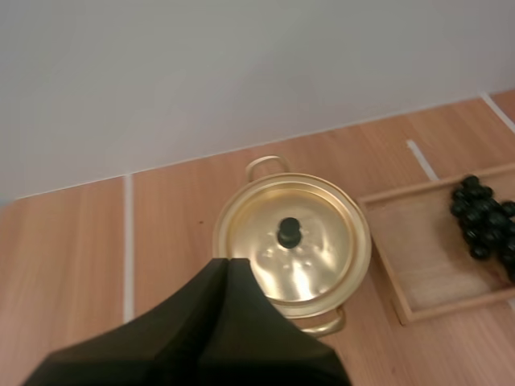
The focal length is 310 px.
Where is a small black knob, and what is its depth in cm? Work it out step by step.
Location: (288, 233)
Edge pixels: (289, 217), (289, 248)
Apparent span = 248 − 217 = 31 px
Physical span ≈ 3.3 cm
Depth = focal length × physical span ÷ apparent span = 310 × 3.3 ÷ 31 = 33.0 cm
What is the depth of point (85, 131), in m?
0.416
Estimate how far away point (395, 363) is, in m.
0.337
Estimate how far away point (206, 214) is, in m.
0.454
